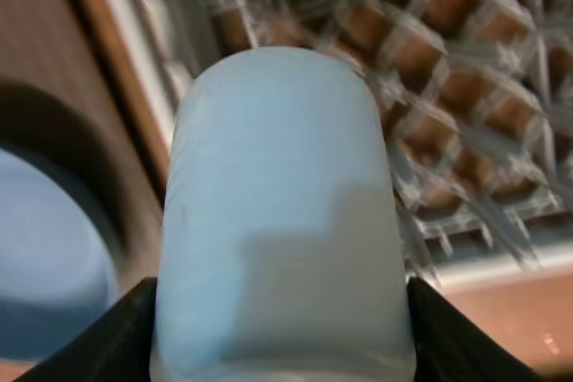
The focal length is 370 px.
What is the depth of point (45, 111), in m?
0.288
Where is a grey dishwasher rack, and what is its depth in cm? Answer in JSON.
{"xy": [478, 119], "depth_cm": 24.0}
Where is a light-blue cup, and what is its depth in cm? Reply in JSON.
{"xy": [277, 199], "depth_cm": 8.0}
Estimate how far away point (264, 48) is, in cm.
10.4
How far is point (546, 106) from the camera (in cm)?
23.4
